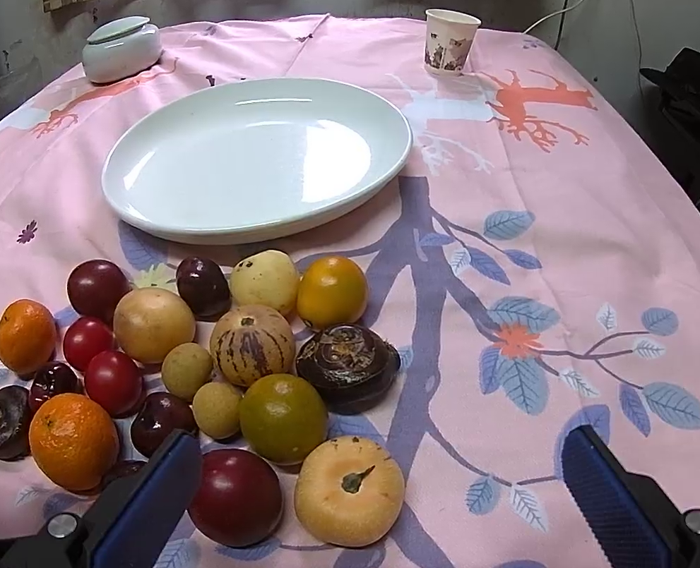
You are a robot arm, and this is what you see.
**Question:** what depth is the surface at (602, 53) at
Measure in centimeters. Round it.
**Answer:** 104 centimeters or so.

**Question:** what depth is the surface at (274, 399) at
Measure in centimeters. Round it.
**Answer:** 17 centimeters or so.

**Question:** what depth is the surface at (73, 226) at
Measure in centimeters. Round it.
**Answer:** 30 centimeters or so.

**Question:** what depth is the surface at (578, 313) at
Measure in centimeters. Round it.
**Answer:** 24 centimeters or so.

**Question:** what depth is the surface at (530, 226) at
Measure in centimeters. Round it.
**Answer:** 30 centimeters or so.

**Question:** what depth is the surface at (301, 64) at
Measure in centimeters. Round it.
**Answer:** 54 centimeters or so.

